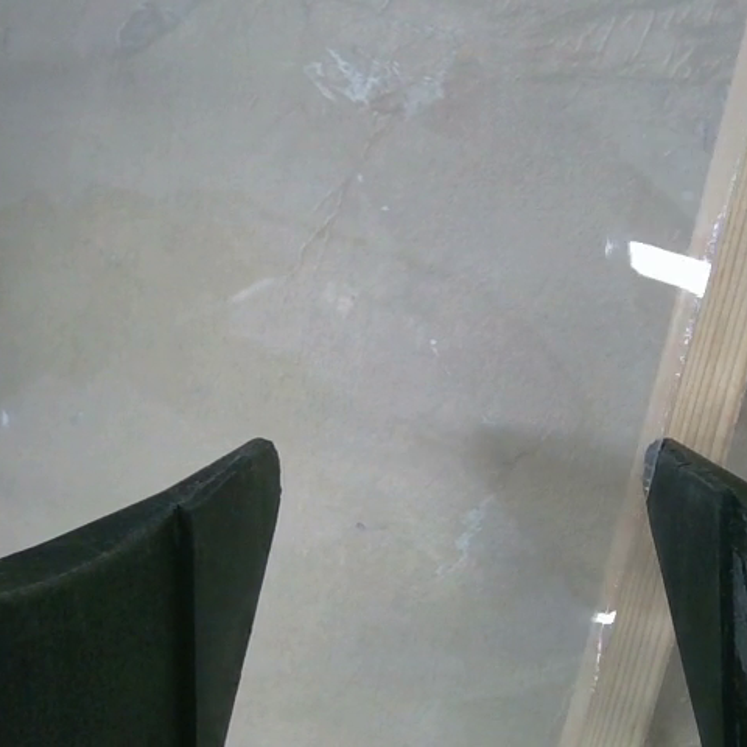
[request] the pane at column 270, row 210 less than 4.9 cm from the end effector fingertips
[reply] no
